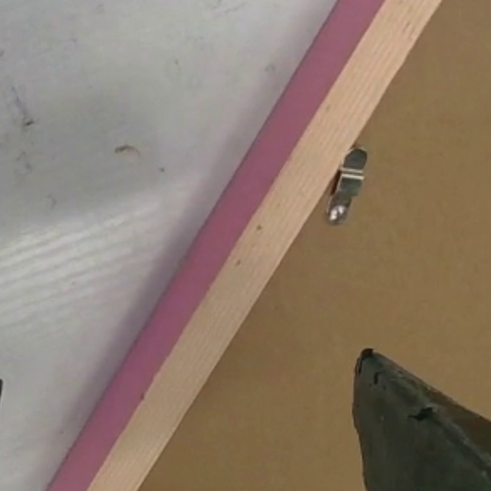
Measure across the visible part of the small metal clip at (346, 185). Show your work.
True span: about 2.3 cm
Edges: (331, 224), (361, 149)
Apparent span = sqrt((361 - 331)^2 + (224 - 149)^2) = 81 px
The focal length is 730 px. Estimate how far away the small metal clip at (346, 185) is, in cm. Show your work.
Depth = focal length * true span / apparent span = 730 * 2.3 / 81 = 20.7 cm
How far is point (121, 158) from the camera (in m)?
0.192
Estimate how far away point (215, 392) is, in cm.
23.1
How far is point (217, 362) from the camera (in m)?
0.227
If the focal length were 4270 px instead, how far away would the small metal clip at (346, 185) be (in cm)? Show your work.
Depth = focal length * true span / apparent span = 4270 * 2.3 / 81 = 121.2 cm
